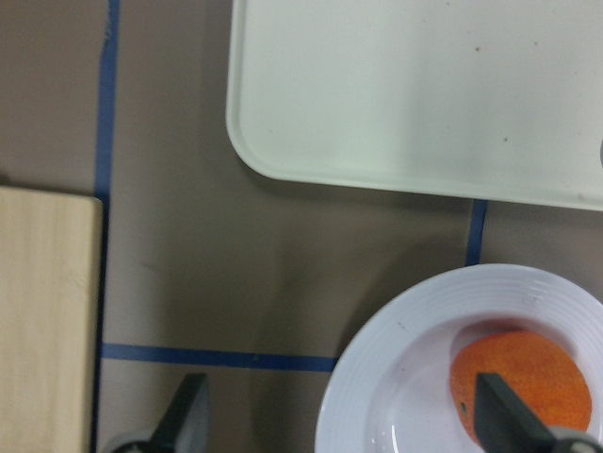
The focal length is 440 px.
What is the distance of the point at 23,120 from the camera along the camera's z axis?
266 mm

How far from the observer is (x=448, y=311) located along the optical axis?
28.0cm

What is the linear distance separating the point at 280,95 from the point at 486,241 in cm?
17.2

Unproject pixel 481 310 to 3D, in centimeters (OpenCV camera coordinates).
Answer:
(11.5, 5.5, 28.5)

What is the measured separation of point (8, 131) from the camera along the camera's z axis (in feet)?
0.87

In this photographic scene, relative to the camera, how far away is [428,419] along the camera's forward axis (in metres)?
0.31

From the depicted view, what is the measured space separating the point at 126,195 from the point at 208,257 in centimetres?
6.4

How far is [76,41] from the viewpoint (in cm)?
26.4

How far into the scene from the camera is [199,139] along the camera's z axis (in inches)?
10.90

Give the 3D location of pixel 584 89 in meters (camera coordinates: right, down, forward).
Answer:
(0.193, -0.094, 0.300)

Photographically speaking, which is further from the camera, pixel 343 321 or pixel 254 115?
pixel 343 321

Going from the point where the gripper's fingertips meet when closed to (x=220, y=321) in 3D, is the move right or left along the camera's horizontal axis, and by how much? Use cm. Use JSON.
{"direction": "left", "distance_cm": 6.8}

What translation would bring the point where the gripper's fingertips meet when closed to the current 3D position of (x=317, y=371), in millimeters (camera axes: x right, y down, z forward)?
(-3, 42, 139)

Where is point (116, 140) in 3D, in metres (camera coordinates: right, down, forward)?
(-0.118, -0.053, 0.272)

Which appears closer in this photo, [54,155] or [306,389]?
[54,155]

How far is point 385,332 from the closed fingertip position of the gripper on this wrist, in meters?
0.12

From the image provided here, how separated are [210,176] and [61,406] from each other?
0.17m

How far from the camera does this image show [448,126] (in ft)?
0.96

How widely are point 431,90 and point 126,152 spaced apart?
201mm

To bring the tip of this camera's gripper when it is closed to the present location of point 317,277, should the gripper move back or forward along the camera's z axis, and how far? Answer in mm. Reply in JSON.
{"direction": "forward", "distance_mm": 133}

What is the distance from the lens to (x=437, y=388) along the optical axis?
0.30 metres

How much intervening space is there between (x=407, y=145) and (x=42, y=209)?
233 mm

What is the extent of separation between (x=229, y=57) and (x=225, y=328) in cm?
17.5

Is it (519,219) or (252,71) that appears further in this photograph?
(519,219)

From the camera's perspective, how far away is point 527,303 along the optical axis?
28.6 cm
